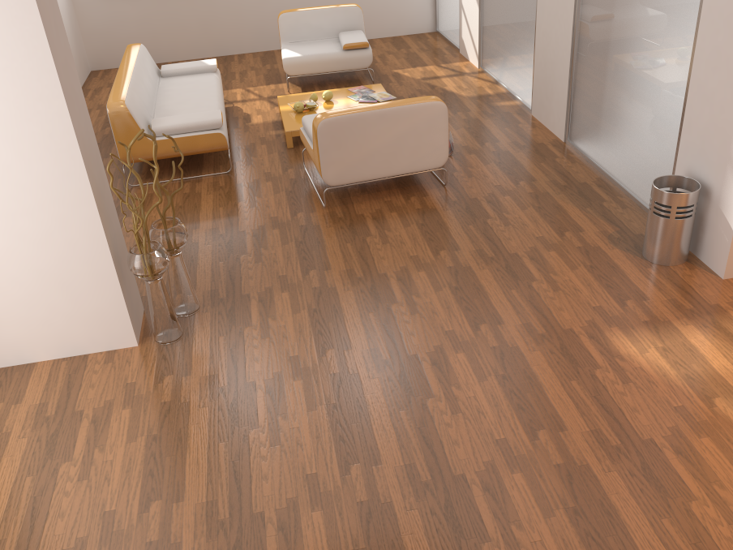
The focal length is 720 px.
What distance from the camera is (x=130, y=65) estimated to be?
6136 millimetres

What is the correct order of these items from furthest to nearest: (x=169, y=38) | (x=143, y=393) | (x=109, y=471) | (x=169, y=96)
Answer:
1. (x=169, y=38)
2. (x=169, y=96)
3. (x=143, y=393)
4. (x=109, y=471)

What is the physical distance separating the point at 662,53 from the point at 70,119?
10.7 feet

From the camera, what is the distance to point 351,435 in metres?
3.10

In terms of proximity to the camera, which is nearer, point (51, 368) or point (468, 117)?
point (51, 368)

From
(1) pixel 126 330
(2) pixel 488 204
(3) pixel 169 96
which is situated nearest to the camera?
(1) pixel 126 330

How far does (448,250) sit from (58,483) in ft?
8.14

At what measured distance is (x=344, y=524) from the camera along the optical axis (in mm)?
2696

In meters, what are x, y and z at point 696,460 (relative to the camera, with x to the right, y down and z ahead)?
(1.30, 0.73, 2.83)

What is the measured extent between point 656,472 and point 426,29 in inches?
293

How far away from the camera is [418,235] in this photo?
4.58 m

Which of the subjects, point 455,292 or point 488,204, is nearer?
point 455,292

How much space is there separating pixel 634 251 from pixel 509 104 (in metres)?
2.79

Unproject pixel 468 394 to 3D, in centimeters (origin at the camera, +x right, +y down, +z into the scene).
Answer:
(46, 54, 326)

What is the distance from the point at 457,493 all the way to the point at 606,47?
339 centimetres

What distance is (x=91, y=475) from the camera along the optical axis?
300cm

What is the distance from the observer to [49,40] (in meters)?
2.98

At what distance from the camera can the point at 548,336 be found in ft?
11.8

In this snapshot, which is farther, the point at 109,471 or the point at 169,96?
the point at 169,96

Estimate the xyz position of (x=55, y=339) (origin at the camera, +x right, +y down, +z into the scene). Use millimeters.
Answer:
(-1580, 328, 3665)

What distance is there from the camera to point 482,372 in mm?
3384

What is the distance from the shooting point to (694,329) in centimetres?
355

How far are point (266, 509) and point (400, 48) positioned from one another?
22.5 feet
